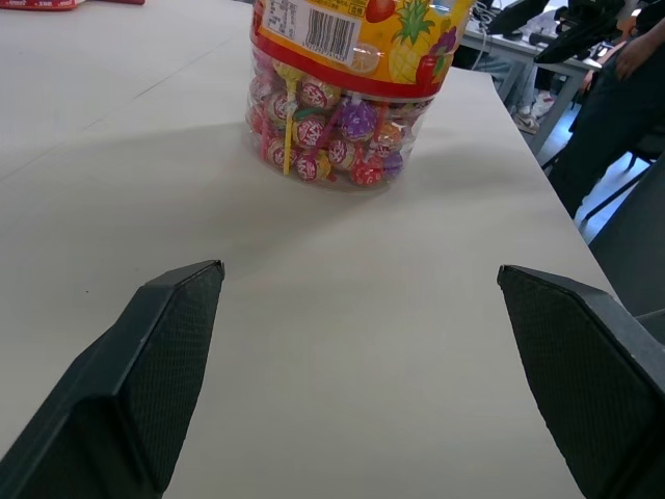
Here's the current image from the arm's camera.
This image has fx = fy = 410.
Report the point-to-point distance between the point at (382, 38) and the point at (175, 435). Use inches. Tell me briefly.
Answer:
I get 9.0 inches.
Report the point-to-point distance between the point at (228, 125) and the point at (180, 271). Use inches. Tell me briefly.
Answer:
I get 9.7 inches.
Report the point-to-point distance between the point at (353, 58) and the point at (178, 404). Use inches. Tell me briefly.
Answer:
I get 8.7 inches.
